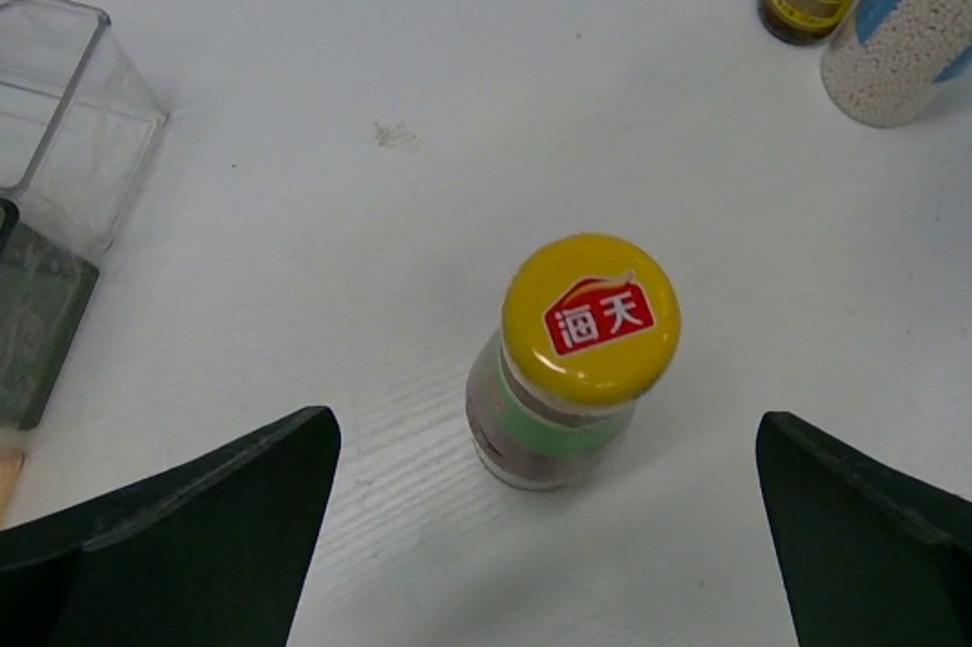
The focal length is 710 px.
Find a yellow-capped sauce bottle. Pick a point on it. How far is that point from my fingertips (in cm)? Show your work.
Where the fingertips would meet: pixel (546, 425), depth: about 14.9 cm
Yellow-capped sauce bottle: pixel (586, 337), depth: about 12.5 cm
Forward = object depth - fingertip depth = 12.5 - 14.9 = -2.4 cm
Right of the fingertips: about 0.8 cm
Down from the fingertips: about -1.8 cm
Total distance = sqrt(forward^2 + right^2 + down^2) = sqrt((-2.4)^2 + 0.8^2 + (-1.8)^2) = 3.1 cm
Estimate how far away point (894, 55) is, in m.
0.318
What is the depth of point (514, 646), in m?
0.285
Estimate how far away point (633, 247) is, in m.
0.131
